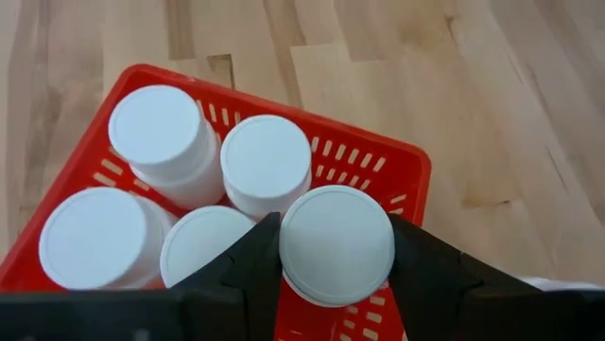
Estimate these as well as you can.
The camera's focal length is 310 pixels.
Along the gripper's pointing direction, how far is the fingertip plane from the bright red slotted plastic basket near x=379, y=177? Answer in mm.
53 mm

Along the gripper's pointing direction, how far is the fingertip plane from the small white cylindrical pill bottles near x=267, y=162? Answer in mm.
17 mm

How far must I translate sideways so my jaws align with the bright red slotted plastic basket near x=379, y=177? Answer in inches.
right 1.1 in

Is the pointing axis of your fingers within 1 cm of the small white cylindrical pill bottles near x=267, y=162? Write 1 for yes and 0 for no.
0

